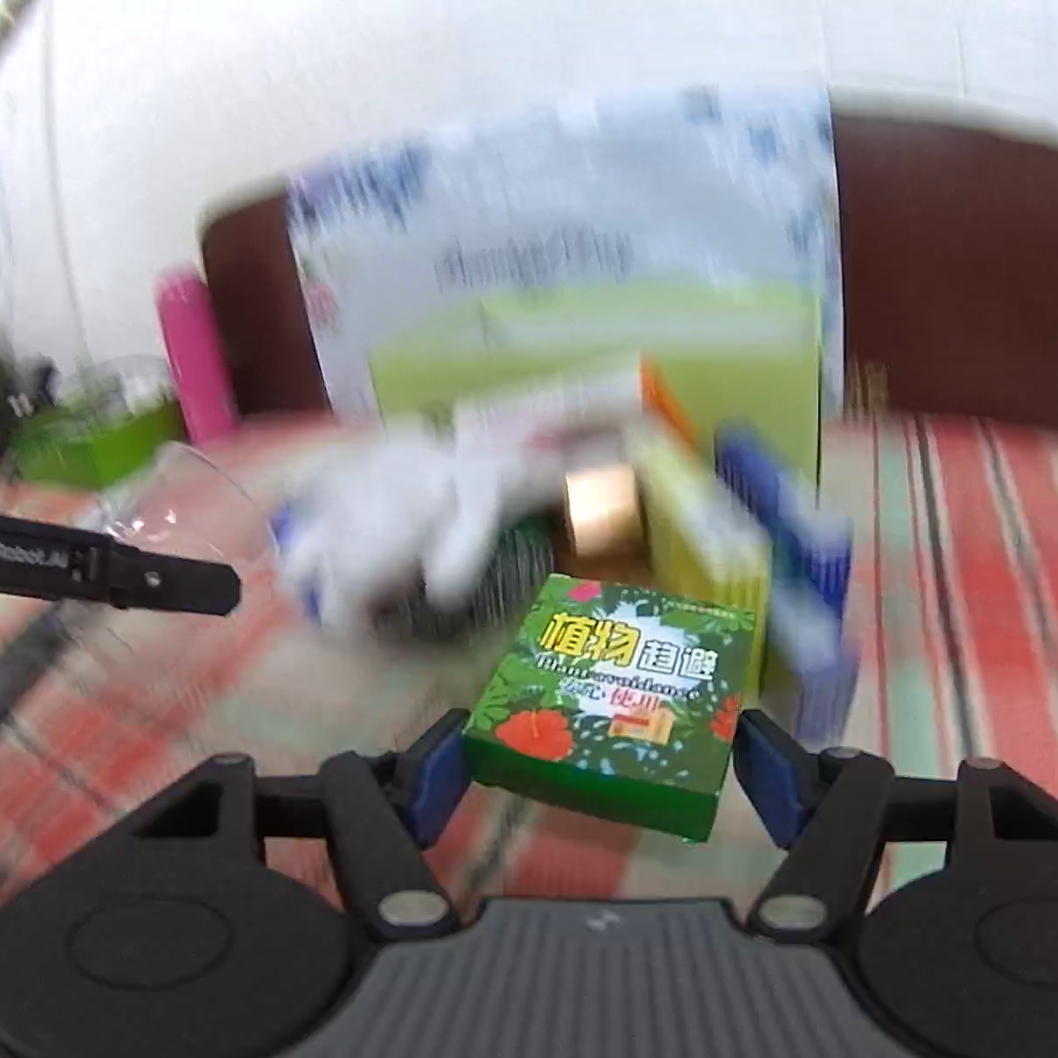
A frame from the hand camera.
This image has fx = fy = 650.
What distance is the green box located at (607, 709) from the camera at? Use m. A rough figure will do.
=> Its depth is about 0.13 m.
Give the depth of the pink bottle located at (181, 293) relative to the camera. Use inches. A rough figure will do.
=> I'd estimate 21 in.
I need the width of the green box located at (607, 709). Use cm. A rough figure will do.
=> Approximately 5 cm.
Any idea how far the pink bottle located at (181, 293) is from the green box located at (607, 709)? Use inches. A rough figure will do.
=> 26 in
